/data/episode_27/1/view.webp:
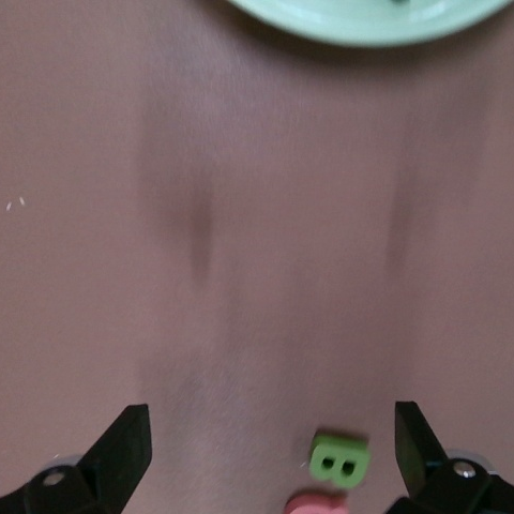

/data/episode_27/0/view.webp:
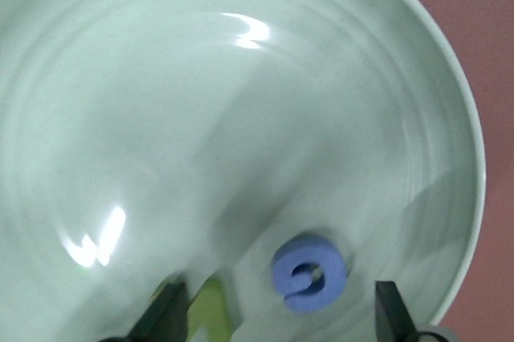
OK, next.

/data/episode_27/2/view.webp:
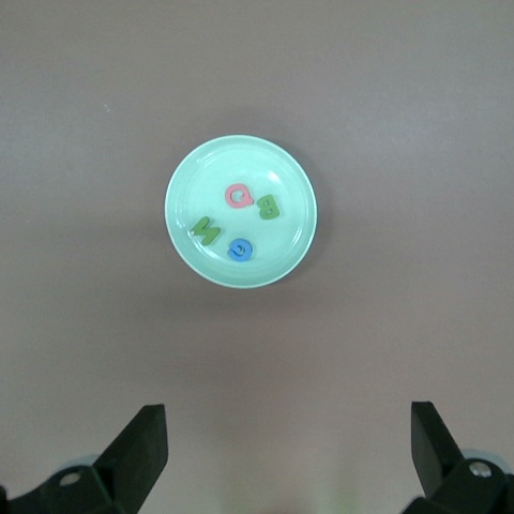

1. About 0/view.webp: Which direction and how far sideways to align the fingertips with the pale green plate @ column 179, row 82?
About 3.8 cm left, I think.
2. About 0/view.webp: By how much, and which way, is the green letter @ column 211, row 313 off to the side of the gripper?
2.9 cm left, approximately.
